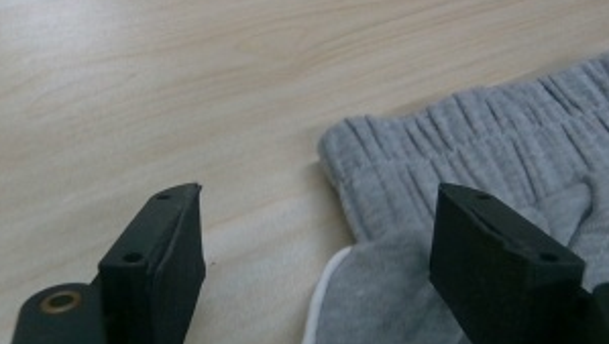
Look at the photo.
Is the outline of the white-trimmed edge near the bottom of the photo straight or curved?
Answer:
Curved
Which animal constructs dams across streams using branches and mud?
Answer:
The beaver
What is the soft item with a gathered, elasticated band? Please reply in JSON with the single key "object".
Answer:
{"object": "garment"}
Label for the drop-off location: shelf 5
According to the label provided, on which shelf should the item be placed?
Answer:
Shelf 5
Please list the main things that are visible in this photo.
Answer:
A grey garment, a wood-grain surface and two dark gripper fingers
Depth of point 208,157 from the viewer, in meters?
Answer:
0.144 m
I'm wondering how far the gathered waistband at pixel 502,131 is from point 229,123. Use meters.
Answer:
0.099 m
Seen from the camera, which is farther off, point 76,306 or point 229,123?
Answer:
point 229,123
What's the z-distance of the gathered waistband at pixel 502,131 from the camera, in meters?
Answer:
0.165 m
